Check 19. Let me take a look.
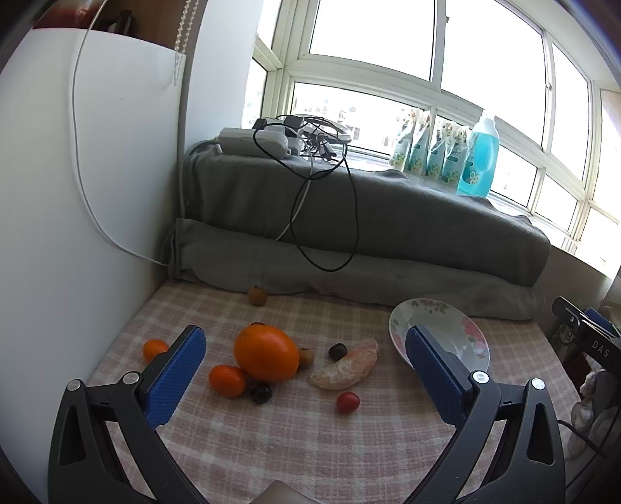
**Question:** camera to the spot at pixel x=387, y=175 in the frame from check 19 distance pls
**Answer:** 39.4 centimetres

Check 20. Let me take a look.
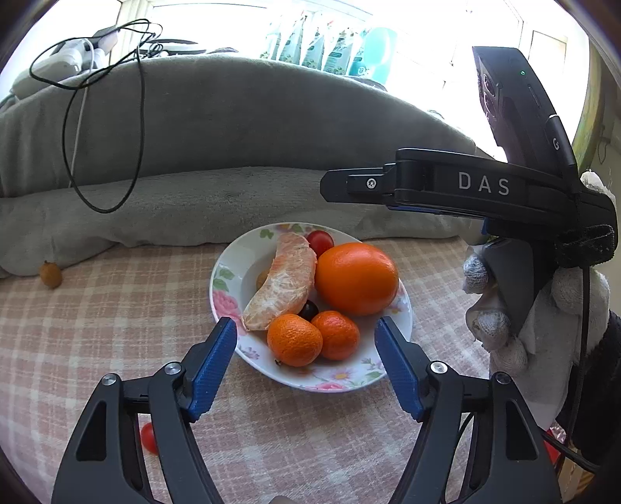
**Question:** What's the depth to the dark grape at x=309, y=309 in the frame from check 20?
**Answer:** 19.2 centimetres

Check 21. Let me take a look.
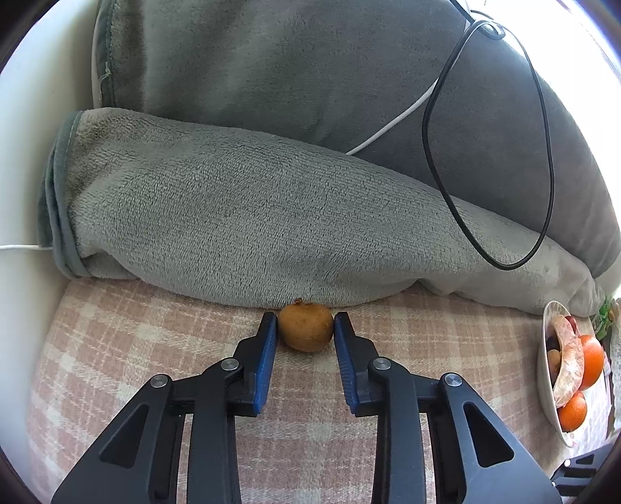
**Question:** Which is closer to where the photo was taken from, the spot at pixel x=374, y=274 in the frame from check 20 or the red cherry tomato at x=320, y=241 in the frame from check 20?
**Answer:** the spot at pixel x=374, y=274 in the frame from check 20

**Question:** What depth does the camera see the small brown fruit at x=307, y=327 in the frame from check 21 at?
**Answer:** 10.9 centimetres

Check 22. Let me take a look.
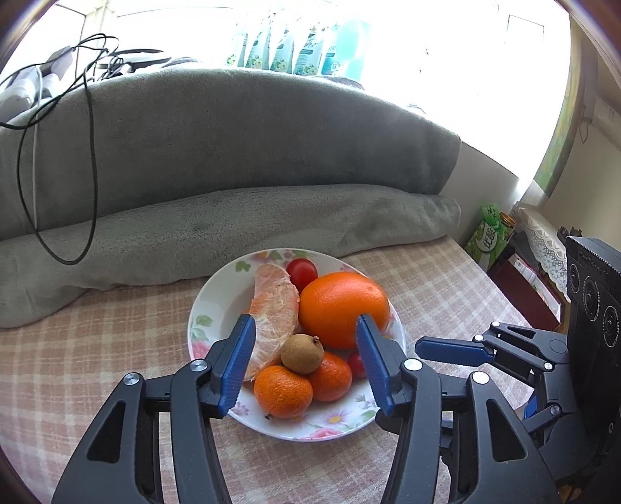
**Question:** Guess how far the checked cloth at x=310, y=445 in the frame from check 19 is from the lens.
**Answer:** 18.3 centimetres

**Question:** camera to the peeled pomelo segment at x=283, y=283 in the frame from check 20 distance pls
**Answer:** 17.6 centimetres

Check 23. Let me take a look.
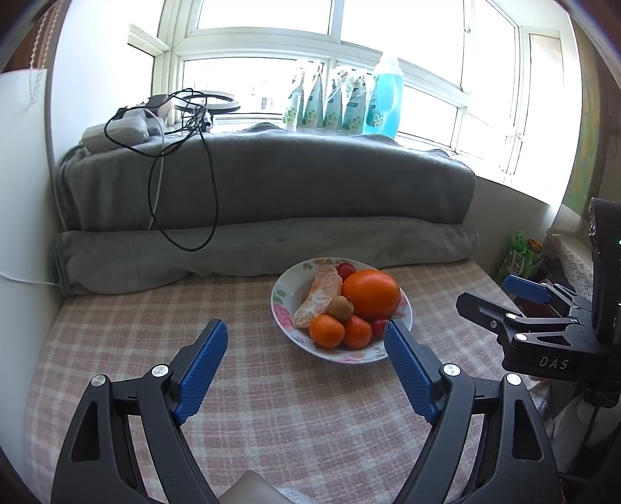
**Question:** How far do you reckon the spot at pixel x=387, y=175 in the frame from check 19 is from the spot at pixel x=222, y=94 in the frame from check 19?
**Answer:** 39.7 centimetres

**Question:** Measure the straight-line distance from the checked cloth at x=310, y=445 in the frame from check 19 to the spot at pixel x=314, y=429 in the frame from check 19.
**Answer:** 2.0 centimetres

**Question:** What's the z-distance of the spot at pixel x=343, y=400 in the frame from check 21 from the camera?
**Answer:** 10.8 centimetres

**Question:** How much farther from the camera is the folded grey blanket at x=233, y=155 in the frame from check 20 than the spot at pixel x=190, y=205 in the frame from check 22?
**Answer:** 3.5 centimetres

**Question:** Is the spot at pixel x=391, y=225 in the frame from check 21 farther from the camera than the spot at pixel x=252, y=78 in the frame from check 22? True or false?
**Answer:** false

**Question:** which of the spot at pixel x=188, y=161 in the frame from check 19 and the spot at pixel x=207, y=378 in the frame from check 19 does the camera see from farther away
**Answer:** the spot at pixel x=188, y=161 in the frame from check 19

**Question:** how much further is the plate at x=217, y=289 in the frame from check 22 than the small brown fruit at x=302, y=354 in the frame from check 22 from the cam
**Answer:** 5.9 centimetres

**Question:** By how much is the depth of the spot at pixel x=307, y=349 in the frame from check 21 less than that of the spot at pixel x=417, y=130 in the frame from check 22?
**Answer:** 16.4 centimetres

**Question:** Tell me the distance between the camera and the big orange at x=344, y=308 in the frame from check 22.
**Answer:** 16.8 centimetres

